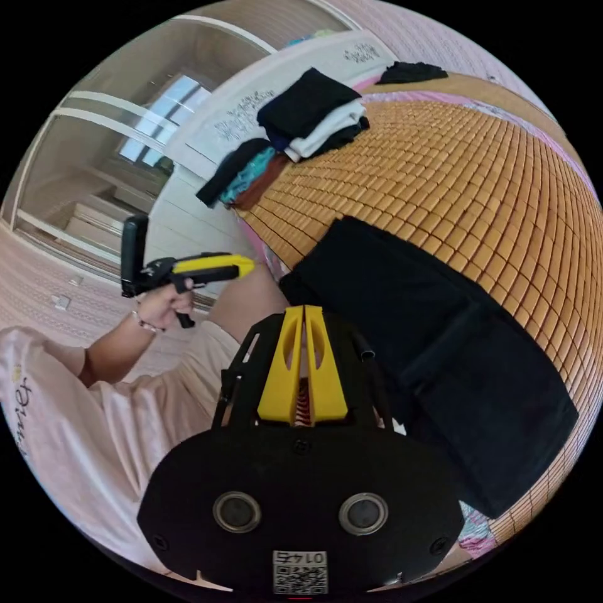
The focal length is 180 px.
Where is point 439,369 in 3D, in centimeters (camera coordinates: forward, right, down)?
(17.5, 17.2, 7.6)

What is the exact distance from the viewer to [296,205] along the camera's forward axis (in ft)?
1.647

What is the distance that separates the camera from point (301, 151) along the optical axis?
0.473m

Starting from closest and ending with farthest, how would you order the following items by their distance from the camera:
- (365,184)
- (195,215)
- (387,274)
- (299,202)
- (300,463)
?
(300,463), (387,274), (365,184), (299,202), (195,215)

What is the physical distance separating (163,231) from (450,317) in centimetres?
155.1

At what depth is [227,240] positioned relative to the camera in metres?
1.308

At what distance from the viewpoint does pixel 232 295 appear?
1.489ft

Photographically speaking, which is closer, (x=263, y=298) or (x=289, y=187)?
(x=263, y=298)

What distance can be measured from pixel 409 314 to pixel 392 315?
1.02 inches

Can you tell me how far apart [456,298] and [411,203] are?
8.51 inches

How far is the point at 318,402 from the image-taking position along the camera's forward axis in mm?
62

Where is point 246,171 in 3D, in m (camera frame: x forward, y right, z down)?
(0.563, -0.228, -0.550)

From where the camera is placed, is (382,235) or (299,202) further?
(299,202)

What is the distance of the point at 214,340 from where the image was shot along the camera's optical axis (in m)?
0.367

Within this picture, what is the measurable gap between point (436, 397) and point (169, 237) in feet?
5.202

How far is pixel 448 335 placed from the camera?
0.590 feet

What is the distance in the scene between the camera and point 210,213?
108.1cm

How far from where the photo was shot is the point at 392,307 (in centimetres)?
24.8

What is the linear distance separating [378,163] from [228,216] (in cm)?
117.4

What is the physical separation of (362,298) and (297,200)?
423 millimetres

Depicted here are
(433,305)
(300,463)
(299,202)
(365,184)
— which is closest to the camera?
(300,463)

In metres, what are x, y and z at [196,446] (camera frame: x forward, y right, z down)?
(0.041, -0.035, 0.045)
